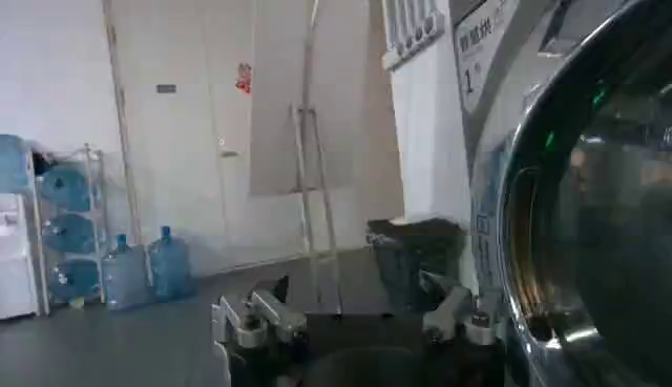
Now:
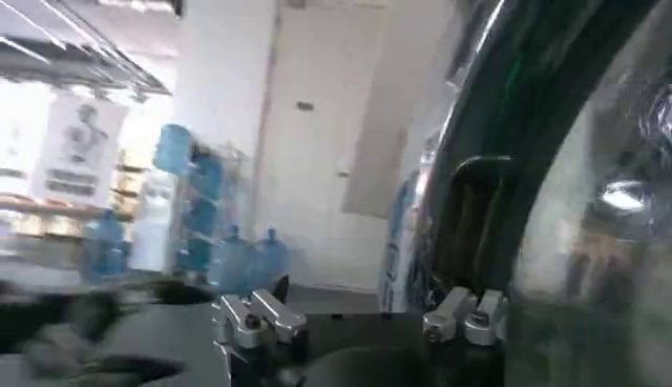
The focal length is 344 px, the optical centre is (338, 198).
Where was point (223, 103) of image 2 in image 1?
[60, 98]
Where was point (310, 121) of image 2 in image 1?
[175, 103]
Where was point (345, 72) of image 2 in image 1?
[203, 45]
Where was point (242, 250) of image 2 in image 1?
[138, 259]
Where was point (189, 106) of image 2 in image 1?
[10, 108]
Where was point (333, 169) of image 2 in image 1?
[216, 151]
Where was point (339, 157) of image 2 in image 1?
[219, 136]
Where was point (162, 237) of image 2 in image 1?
[24, 272]
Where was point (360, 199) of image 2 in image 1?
[263, 180]
